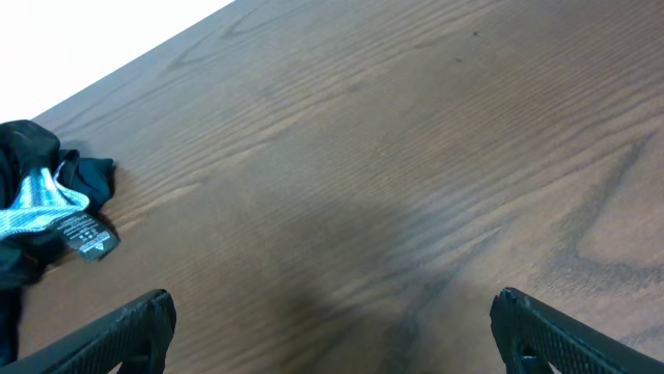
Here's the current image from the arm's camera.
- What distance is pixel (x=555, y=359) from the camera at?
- 7.1 centimeters
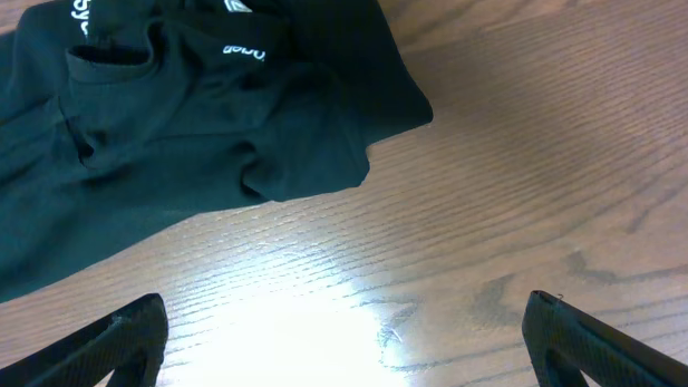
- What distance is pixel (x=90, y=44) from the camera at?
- 21.5 centimeters
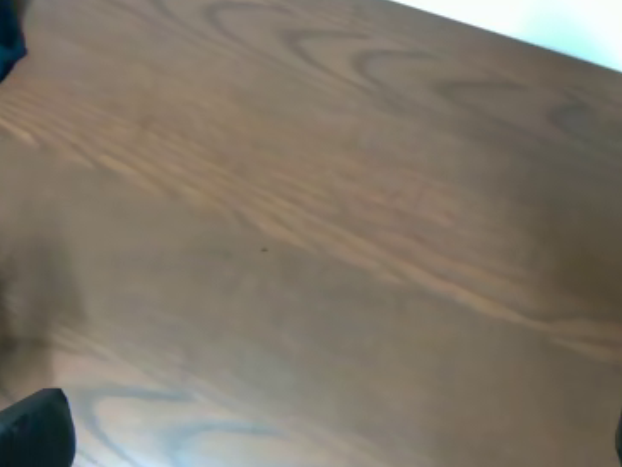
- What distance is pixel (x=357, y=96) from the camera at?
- 65.2 centimeters
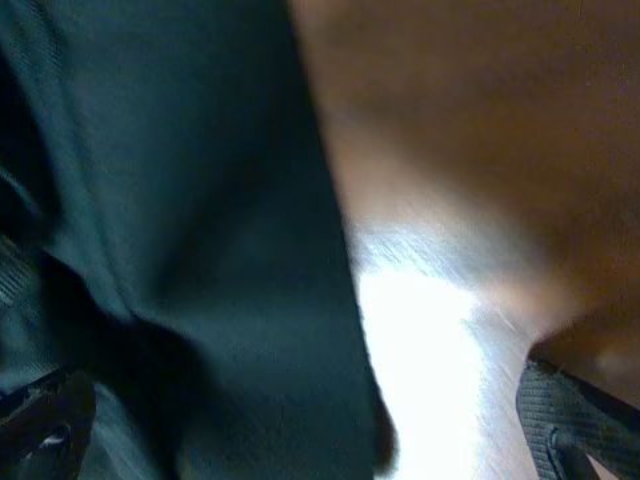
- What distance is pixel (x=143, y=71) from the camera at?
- 10.1 centimeters
